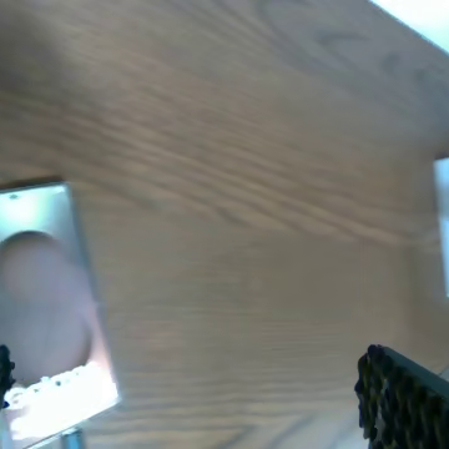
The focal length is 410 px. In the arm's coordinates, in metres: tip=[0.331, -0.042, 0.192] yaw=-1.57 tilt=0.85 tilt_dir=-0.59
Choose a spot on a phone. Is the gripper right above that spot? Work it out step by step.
Phone: at (33, 287)
Where the gripper would land: (17, 332)
Gap right in the image ≈ 0.006 m
Gap up in the image ≈ 0.028 m
Image right, in the arm's axes = (cos(yaw), sin(yaw)) = (cos(-1.57), sin(-1.57)) = (0.001, -1.000)
Image up, in the arm's axes = (-sin(yaw), cos(yaw)) = (1.000, 0.001)
Move = gap right × image right + gap up × image up = 0.006 × (0.001, -1.000) + 0.028 × (1.000, 0.001) = (0.028, -0.006) m
Target = tip + move = (0.331, -0.042) + (0.028, -0.006) = (0.359, -0.048) m
Length of the move = √(0.028² + (-0.006)²) = 0.029 m
Lined up (within 0.02 m)? 0.029 ≥ 0.02, so no
